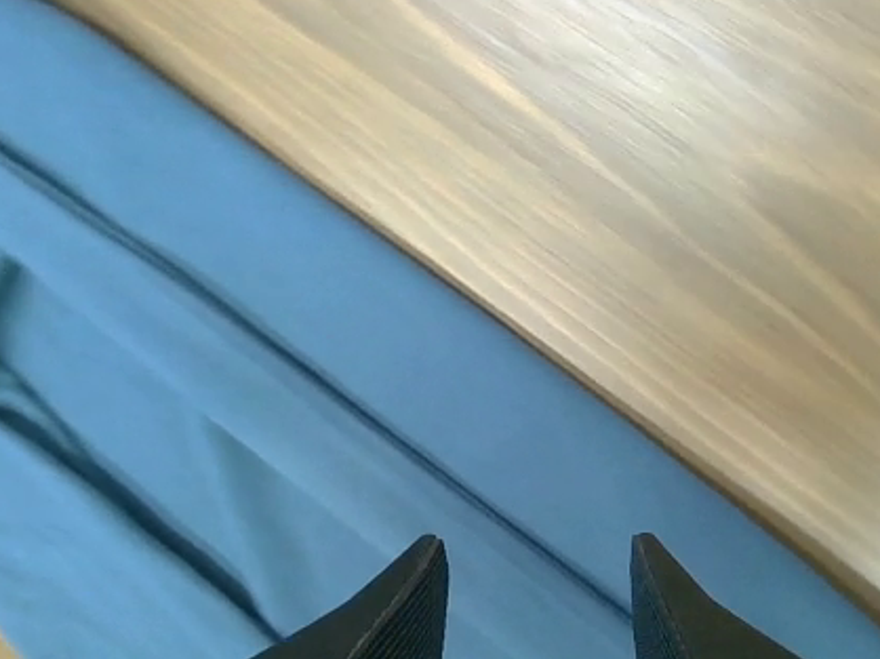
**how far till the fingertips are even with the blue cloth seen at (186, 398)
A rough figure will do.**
Looks like 4 in.

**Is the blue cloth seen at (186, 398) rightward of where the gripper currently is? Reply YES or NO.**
NO.

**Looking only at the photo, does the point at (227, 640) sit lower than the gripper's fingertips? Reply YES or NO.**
YES.

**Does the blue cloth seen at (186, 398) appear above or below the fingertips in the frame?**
In the frame, the blue cloth seen at (186, 398) is above the fingertips.

